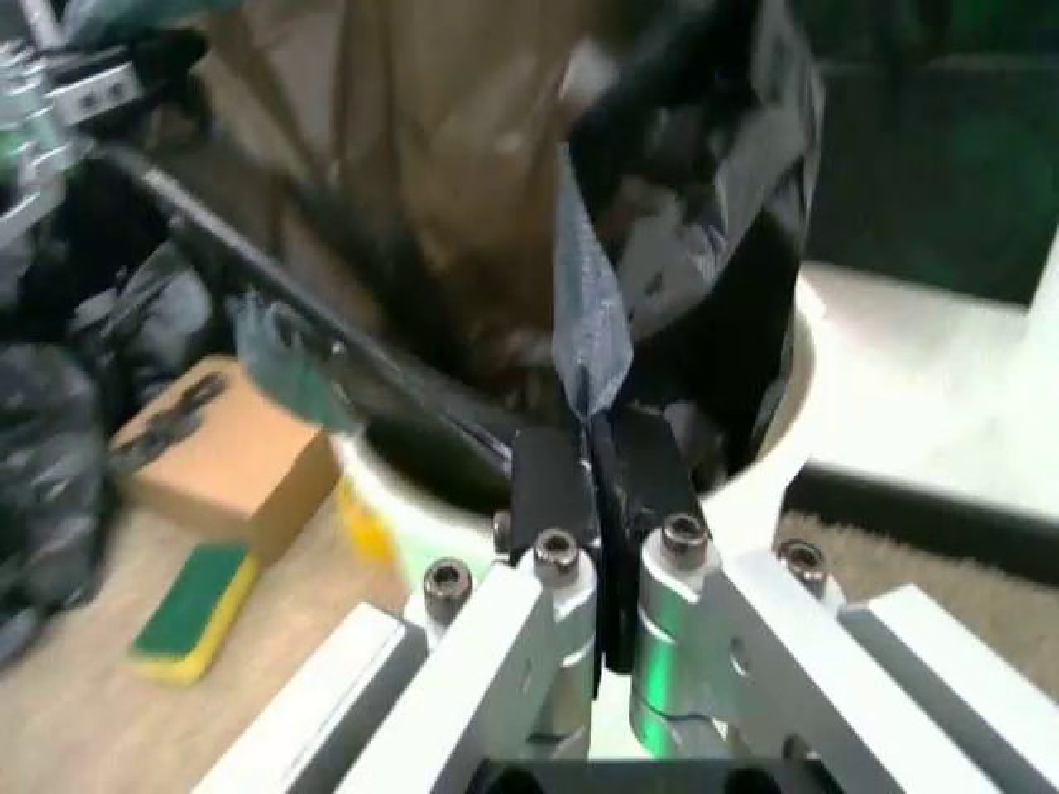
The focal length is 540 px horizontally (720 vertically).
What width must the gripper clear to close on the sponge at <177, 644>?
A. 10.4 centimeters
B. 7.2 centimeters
B
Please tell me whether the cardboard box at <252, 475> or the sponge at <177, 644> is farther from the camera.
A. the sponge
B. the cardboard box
B
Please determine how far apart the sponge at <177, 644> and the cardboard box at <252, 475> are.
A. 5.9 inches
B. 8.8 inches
A
